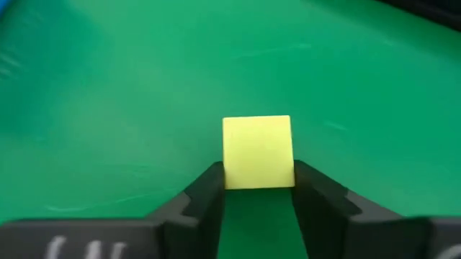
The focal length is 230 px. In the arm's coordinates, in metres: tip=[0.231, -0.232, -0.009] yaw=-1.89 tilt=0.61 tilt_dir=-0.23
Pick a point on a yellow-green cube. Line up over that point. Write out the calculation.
Yellow-green cube: at (258, 150)
Where the gripper would land: (253, 170)
Error right in the image ≈ 0.001 m
Error up in the image ≈ 0.006 m
Image right, in the arm's axes = (cos(yaw), sin(yaw)) = (cos(-1.89), sin(-1.89)) = (-0.314, -0.949)
Image up, in the arm's axes = (-sin(yaw), cos(yaw)) = (0.949, -0.314)
Move = error right * image right + error up * image up = 0.001 * (-0.314, -0.949) + 0.006 * (0.949, -0.314) = (0.005, -0.003) m
New position = tip + move = (0.231, -0.232) + (0.005, -0.003) = (0.236, -0.235) m
Distance to move = sqrt(0.005^2 + (-0.003)^2) = 0.006 m
Lined up before moving (within 0.02 m)? 0.006 < 0.02, so yes
